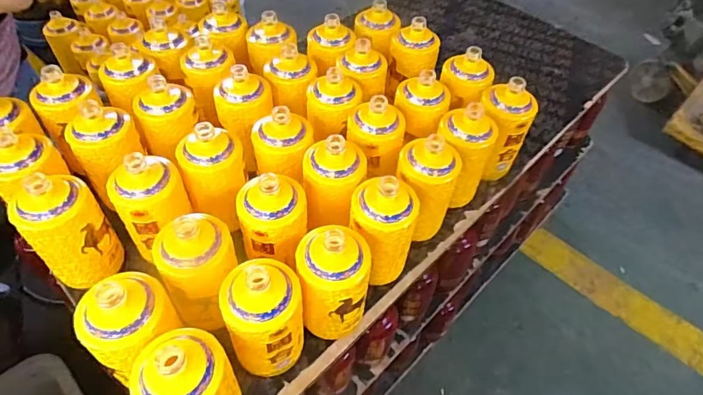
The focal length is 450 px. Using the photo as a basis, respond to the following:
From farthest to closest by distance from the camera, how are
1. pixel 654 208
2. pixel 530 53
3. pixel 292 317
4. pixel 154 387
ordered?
pixel 654 208, pixel 530 53, pixel 292 317, pixel 154 387

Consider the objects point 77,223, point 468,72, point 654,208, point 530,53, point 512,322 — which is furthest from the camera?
point 654,208

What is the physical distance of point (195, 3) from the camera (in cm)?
130.5

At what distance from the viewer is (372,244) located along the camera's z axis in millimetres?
576

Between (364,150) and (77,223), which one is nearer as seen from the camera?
(77,223)

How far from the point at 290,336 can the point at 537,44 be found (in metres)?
0.948

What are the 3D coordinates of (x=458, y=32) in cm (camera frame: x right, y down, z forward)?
(26.1, -40.4, 109.4)

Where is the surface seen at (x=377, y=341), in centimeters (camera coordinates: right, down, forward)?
(4.2, 23.2, 72.2)

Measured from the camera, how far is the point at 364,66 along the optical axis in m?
0.761

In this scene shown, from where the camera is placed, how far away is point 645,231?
59.00 inches

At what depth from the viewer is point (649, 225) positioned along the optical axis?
1.516 metres

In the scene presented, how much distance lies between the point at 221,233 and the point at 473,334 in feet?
2.804

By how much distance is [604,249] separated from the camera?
142.7cm

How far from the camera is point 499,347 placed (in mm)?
1159

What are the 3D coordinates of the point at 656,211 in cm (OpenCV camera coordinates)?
(105.9, 4.8, 155.0)

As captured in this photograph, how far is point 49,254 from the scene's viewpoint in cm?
56.5

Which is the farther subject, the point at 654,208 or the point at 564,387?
the point at 654,208

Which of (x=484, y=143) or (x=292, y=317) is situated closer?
(x=292, y=317)

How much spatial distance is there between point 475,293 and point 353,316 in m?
0.682

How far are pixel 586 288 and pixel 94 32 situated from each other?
61.34 inches

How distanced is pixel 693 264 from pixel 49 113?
1724 millimetres

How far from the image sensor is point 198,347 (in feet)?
1.413

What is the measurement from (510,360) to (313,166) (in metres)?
0.842
